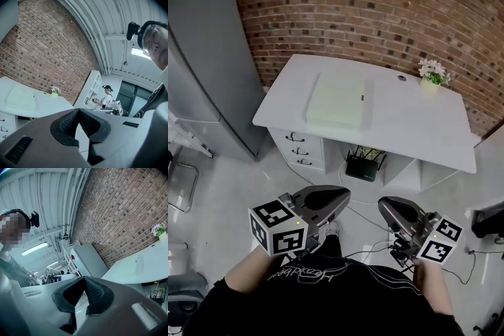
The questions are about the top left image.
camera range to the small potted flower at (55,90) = 81.0 cm
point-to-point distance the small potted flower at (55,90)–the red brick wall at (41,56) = 64.9 cm
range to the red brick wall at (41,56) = 56.8 cm
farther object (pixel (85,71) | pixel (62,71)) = pixel (85,71)
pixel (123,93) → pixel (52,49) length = 336.6 cm
